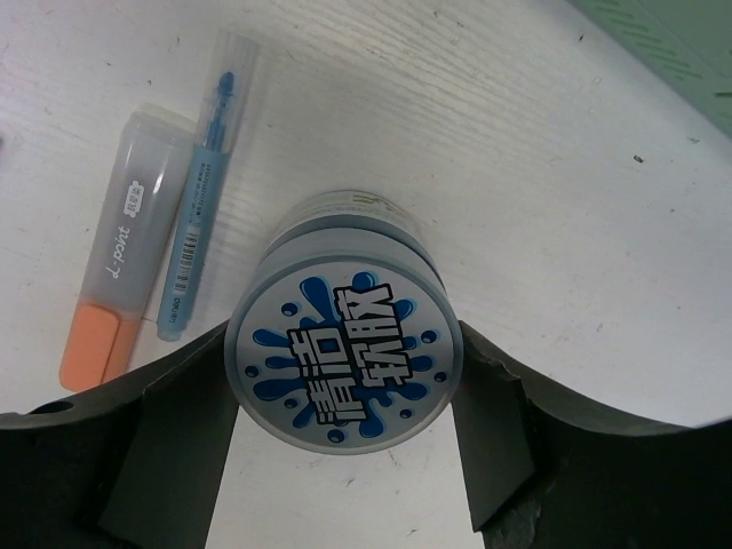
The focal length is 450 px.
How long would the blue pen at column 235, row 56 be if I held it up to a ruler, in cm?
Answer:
about 12.0 cm
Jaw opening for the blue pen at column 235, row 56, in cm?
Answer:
about 1.2 cm
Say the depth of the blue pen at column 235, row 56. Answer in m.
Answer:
about 0.152 m
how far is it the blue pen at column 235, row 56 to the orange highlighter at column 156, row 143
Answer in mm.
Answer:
about 41 mm
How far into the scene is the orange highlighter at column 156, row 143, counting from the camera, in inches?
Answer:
about 6.2 in
